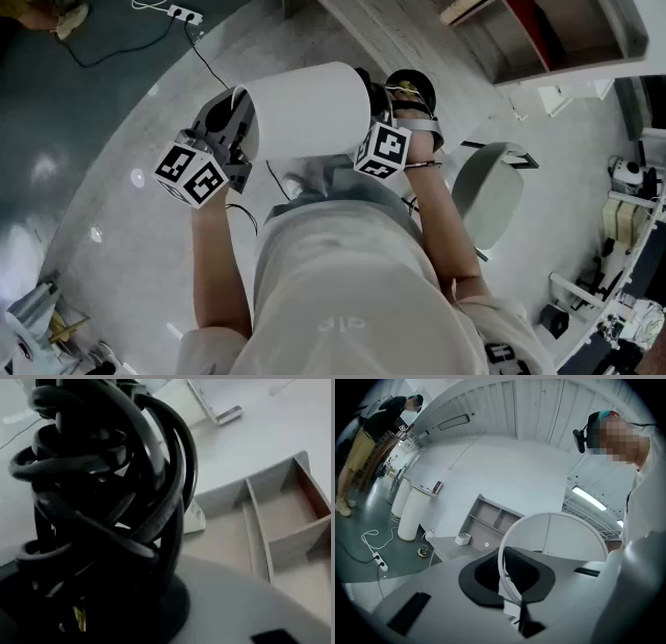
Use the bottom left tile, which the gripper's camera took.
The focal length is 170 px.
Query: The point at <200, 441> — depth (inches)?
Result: I'd estimate 60.0 in.
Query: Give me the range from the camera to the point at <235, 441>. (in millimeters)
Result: It's 1245 mm away.
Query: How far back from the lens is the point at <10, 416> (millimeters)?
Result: Around 639 mm.
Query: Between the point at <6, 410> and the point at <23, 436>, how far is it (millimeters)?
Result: Best guess: 220 mm.
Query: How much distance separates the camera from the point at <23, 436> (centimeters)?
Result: That's 73.2 cm.
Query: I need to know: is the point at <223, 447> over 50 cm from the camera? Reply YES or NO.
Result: YES
